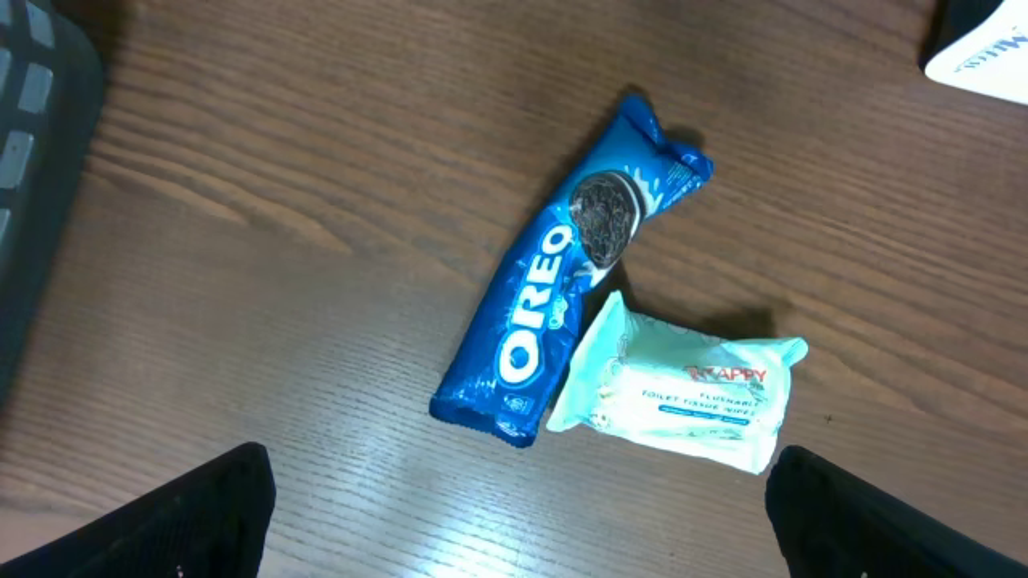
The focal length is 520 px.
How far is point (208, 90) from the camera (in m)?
0.284
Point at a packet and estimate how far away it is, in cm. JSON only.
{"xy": [680, 390], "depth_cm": 26.1}
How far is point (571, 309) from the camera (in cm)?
26.9
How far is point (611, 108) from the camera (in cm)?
28.9
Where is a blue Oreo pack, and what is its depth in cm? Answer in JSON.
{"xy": [640, 170], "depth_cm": 26.2}
